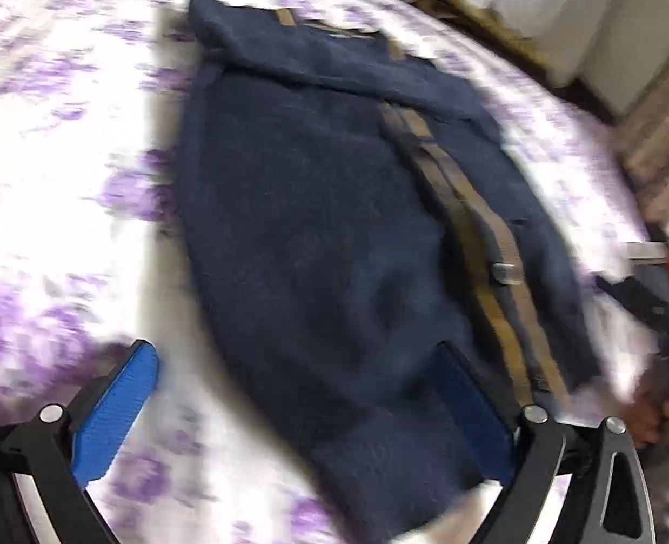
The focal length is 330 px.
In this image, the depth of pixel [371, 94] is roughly 23.1 centimetres.
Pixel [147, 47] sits 17.3 centimetres from the camera.
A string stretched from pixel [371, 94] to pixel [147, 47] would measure 17.8 centimetres.
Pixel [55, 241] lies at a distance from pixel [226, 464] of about 10.9 centimetres.
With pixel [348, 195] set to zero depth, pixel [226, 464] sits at -5.9 centimetres.
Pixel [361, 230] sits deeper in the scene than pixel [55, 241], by 5.4 centimetres.
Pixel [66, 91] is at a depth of 11.5 centimetres.
